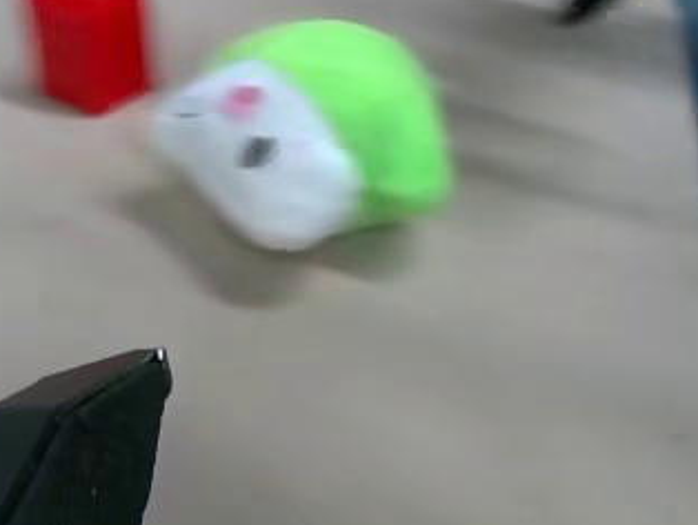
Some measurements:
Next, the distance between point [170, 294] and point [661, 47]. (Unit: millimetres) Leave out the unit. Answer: 265
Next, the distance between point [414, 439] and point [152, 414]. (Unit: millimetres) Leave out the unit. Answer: 115
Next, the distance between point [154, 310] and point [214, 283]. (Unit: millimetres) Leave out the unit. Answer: 19
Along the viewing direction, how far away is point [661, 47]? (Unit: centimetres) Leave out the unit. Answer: 39.4
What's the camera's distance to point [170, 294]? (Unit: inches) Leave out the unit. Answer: 9.5
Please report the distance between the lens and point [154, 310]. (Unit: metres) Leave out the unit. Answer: 0.235
